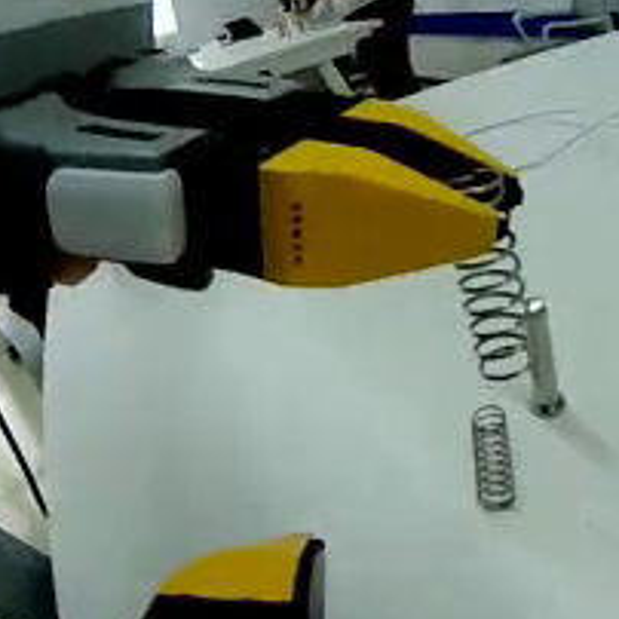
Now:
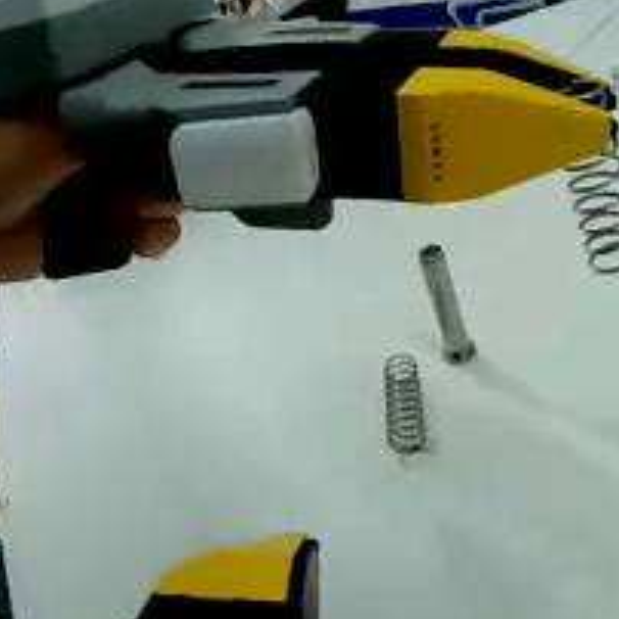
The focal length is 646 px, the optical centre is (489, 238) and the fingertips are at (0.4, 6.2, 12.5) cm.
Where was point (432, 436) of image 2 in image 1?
[519, 493]
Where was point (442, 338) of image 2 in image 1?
[532, 389]
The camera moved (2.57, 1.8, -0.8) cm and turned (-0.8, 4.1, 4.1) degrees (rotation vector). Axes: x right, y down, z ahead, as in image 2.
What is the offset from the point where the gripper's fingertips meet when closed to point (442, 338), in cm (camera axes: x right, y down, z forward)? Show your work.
In image 1: (532, 389)
Lens distortion: small
Corrected for the turn = (532, 389) rotated by (0.8, -4.1, -4.1) degrees = (496, 377)
Parallax in x = 496 - 442 = 54 px
Pixels from centre = 496 - 489 = 7 px
Depth = (focal length * move right - pixels from centre * move ahead) / parallax = (646 * 2.57 - 7 * (-0.8)) / 54 = (1660.22 - (-5.6)) / 54 = 1665.82 / 54 = 30.8 cm
Right of the camera = (x - centre x) * depth / focal length = (442 - 489) * 30.8 / 646 = -2.2 cm
Down from the camera = (y - centre y) * depth / focal length = (338 - 238) * 30.8 / 646 = 4.8 cm
Offset = (right, down, depth) - fingertips = (-2.2, 4.8, 30.8) - (0.4, 6.2, 12.5) = (-2.6, -1.4, 18.3) cm
Between the fingers? no
